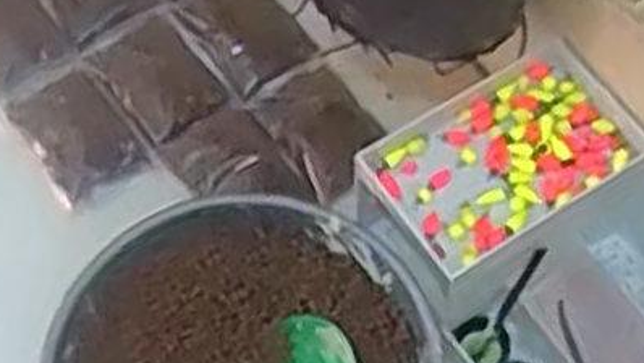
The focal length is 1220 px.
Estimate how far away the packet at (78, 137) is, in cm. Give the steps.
Edge pixels: (44, 85), (113, 184)
True size ~ 7.7 cm
Size in pixels = sqrt((113 - 44)**2 + (184 - 85)**2) = 121 px
Distance = focal length * true size / size in pixels = 1220 * 7.7 / 121 = 77.6 cm
